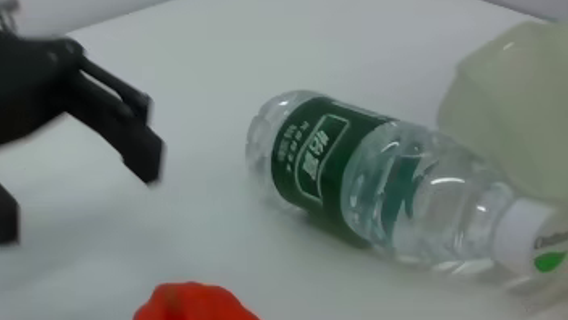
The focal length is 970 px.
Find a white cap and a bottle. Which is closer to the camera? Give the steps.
White cap: pixel (534, 233), depth ≈ 39.9 cm
Bottle: pixel (391, 185), depth ≈ 44.8 cm
Comparison: 39.9 < 44.8
Answer: white cap
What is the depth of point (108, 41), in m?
0.85
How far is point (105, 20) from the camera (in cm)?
90.5
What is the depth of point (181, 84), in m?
0.73
